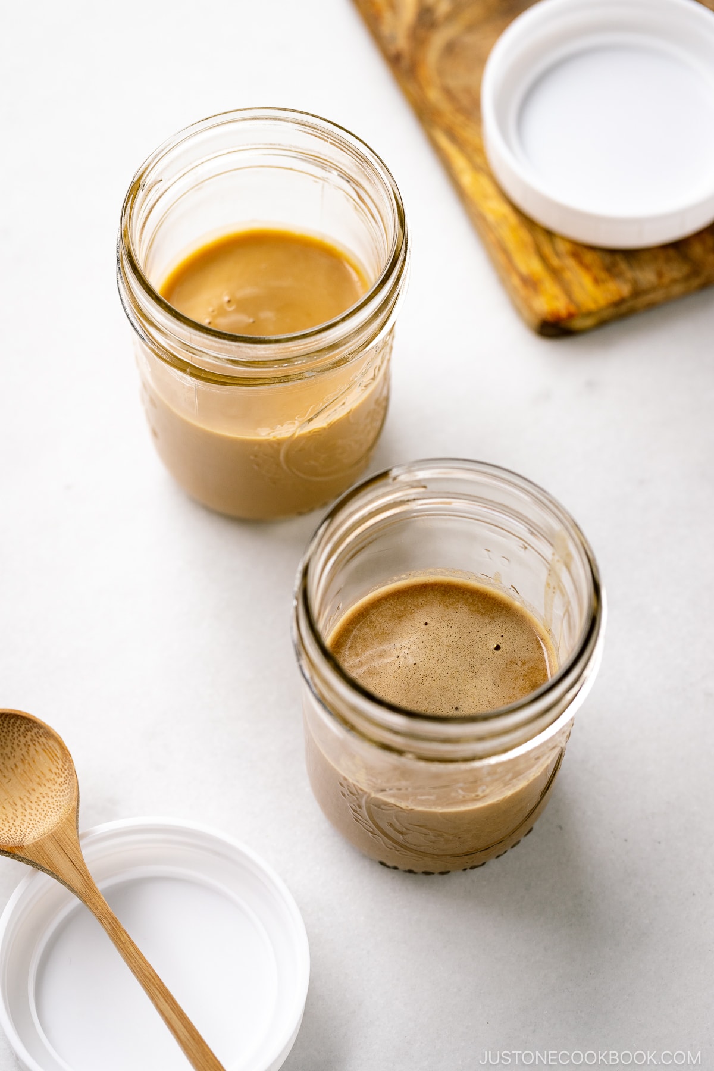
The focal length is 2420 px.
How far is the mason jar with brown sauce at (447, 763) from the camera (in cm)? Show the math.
Endpoints: (441, 458), (441, 873)
Real size ≈ 10.4 cm
Size in the image = 873 - 458 = 415 px
Depth = focal length · real size / size in the image = 2420 · 10.4 / 415 = 60.6 cm
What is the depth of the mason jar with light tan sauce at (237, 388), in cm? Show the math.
Endpoints: (260, 107), (260, 520)
Real size ≈ 11.0 cm
Size in the image = 520 - 107 = 413 px
Depth = focal length · real size / size in the image = 2420 · 11.0 / 413 = 64.5 cm
